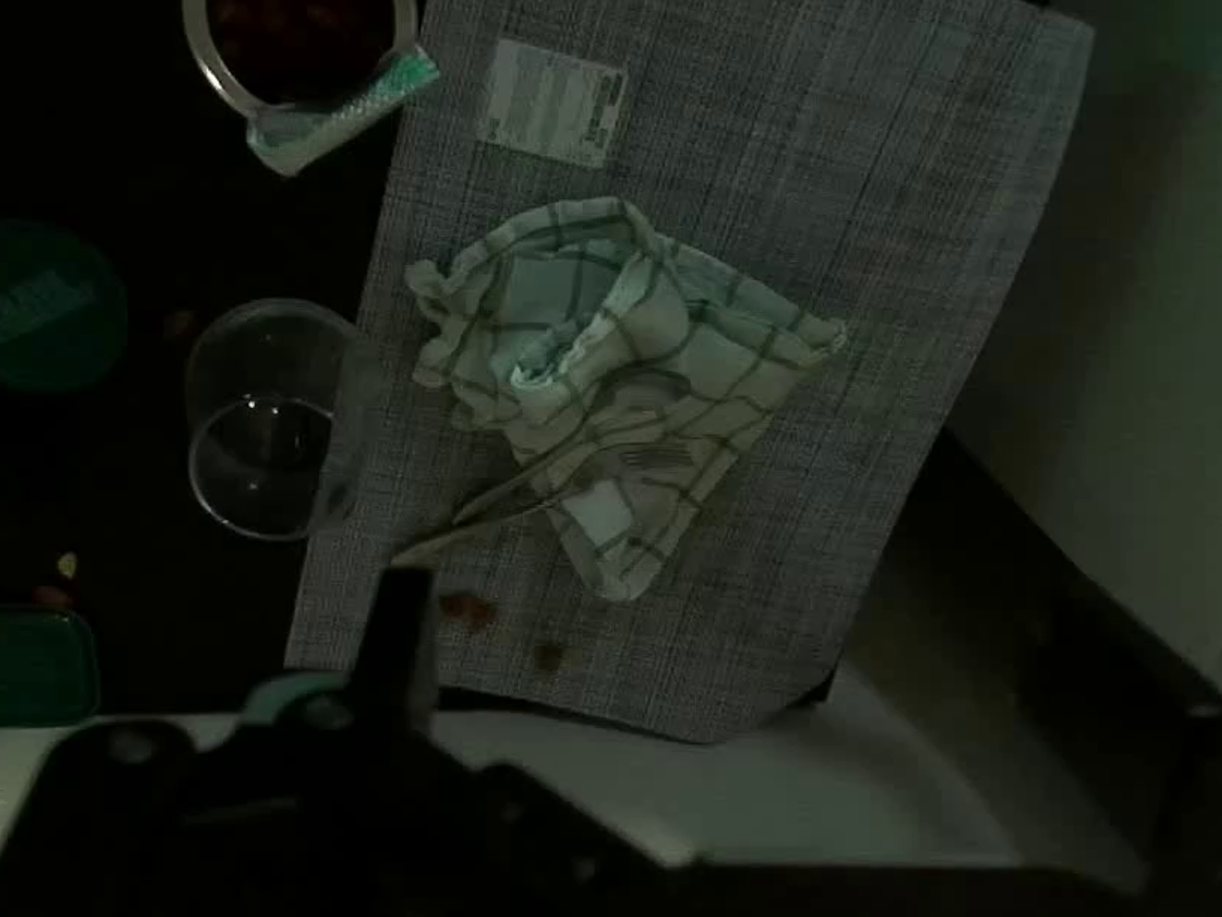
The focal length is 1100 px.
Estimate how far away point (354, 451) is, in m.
0.578
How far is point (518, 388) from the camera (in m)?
0.492
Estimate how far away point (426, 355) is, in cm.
54.2
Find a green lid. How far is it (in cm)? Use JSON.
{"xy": [27, 292], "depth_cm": 51.0}
